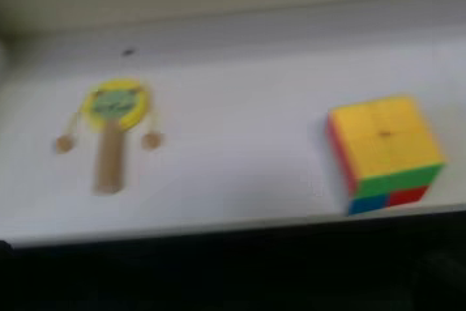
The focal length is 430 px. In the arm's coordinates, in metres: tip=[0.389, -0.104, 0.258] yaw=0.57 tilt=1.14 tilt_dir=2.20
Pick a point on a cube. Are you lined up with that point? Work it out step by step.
Cube: at (384, 154)
Where the gripper would land if lowered vertically: below the picture
Error right in the picture ≈ 0.077 m
Error up in the picture ≈ 0.097 m
Picture right, in the arm's axes = (cos(yaw), sin(yaw)) = (cos(0.57), sin(0.57)) = (0.842, 0.540)
Picture up, in the arm's axes = (-sin(yaw), cos(yaw)) = (-0.540, 0.842)
Move = error right × picture right + error up × picture up = 0.077 × (0.842, 0.540) + 0.097 × (-0.540, 0.842) = (0.012, 0.123) m
New position = tip + move = (0.389, -0.104) + (0.012, 0.123) = (0.401, 0.019) m
Distance to move = √(0.012² + 0.123²) = 0.124 m
Lined up (within 0.02 m)? 0.124 ≥ 0.02, so no
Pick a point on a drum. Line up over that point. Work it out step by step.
Drum: at (114, 128)
Where the gripper would land if lowered vertically: below the picture
Error right in the picture ≈ -0.101 m
Error up in the picture ≈ 0.150 m
Picture right, in the arm's axes = (cos(yaw), sin(yaw)) = (cos(0.57), sin(0.57)) = (0.842, 0.540)
Picture up, in the arm's axes = (-sin(yaw), cos(yaw)) = (-0.540, 0.842)
Move = error right × picture right + error up × picture up = -0.101 × (0.842, 0.540) + 0.150 × (-0.540, 0.842) = (-0.166, 0.072) m
New position = tip + move = (0.389, -0.104) + (-0.166, 0.072) = (0.223, -0.032) m
Distance to move = √((-0.166)² + 0.072²) = 0.181 m
Already lined up (within 0.02 m)? 0.181 ≥ 0.02, so no
